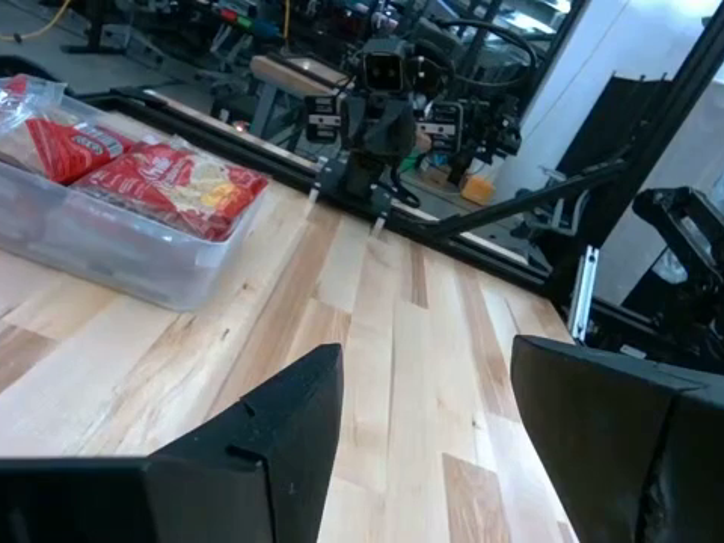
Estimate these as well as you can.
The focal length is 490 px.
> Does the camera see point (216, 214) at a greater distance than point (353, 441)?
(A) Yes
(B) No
(A)
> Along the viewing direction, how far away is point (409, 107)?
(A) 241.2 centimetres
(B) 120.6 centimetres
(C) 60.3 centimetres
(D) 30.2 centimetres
(C)
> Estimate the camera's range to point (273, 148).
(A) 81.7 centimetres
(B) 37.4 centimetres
(A)
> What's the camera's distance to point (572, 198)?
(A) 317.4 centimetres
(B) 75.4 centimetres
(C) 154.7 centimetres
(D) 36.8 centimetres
(B)
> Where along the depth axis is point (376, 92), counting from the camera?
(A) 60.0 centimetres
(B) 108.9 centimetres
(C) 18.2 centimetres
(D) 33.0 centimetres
(A)
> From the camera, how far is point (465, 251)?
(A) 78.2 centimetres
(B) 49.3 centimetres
(A)
